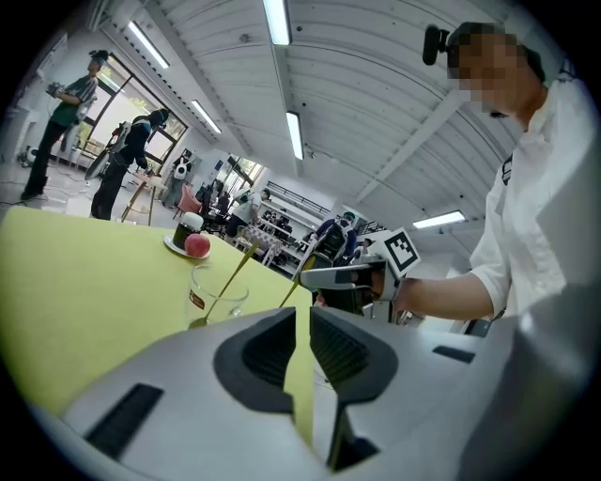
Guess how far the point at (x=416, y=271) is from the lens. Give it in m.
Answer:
3.694 meters from the camera.
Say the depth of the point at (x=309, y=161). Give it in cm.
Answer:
Somewhere near 337.9 centimeters.
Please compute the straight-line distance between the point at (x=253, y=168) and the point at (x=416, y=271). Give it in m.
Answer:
approx 6.320 meters
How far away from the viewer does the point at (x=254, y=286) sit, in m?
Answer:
Looks like 0.426 meters.
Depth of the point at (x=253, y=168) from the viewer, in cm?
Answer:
Depth: 443.0 centimeters.
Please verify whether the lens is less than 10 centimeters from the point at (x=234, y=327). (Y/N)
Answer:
Y
